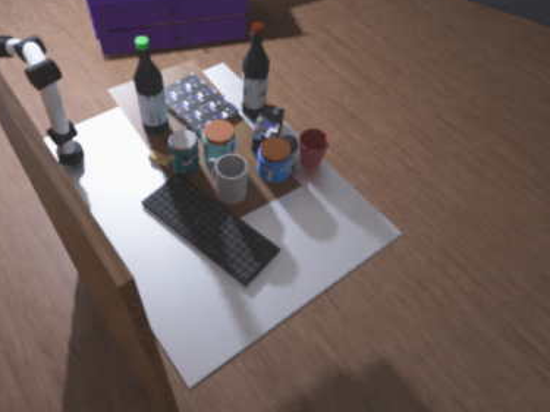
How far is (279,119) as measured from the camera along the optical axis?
54.32 inches

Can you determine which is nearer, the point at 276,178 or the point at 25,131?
the point at 25,131

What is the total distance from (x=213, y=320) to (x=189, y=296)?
79 mm

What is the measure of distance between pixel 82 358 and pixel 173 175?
33.85 inches

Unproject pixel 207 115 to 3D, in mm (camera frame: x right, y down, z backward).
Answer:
(-201, -270, -1443)

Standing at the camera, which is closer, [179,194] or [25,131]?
[25,131]

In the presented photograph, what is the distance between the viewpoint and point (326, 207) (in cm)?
130.6

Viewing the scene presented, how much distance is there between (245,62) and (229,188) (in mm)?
362

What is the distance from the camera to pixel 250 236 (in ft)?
4.00

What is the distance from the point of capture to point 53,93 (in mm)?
1119

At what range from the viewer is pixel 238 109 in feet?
4.82

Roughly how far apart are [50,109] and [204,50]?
175.2 centimetres

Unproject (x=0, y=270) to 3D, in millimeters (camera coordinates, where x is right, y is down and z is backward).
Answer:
(-1068, 249, -1921)

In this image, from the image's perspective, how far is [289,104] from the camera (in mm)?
2564

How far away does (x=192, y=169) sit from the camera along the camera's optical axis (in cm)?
131.7

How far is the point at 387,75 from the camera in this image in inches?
108.51

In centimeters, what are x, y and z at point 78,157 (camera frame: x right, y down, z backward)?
(-53.0, -13.1, -131.4)

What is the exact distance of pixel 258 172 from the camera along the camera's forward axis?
133.7 cm

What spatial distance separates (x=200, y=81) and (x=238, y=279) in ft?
2.26

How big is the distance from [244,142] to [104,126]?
40.8cm
